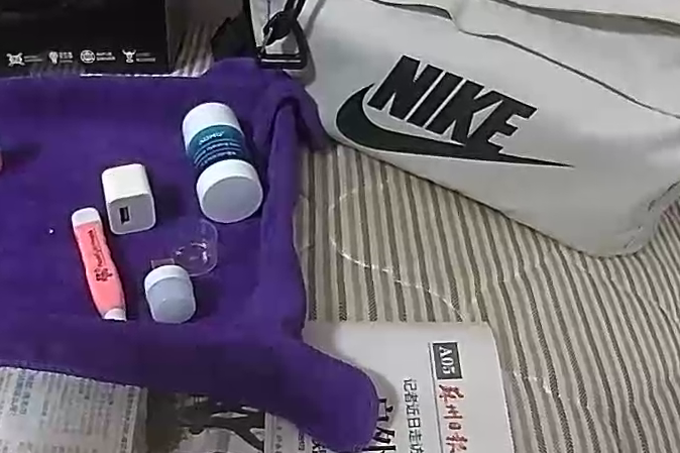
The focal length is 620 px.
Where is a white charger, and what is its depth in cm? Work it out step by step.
Location: (129, 199)
Edges: (124, 165), (133, 232)
Size in pixels = sqrt((133 - 124)^2 + (232 - 165)^2) = 68 px
Real size ≈ 3.9 cm
Distance from the camera = focal length * real size / size in pixels = 620 * 3.9 / 68 = 35.6 cm
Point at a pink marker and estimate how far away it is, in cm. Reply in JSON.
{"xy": [101, 271], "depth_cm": 31.1}
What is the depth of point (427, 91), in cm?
33.2
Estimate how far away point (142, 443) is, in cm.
27.2
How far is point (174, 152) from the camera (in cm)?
38.8
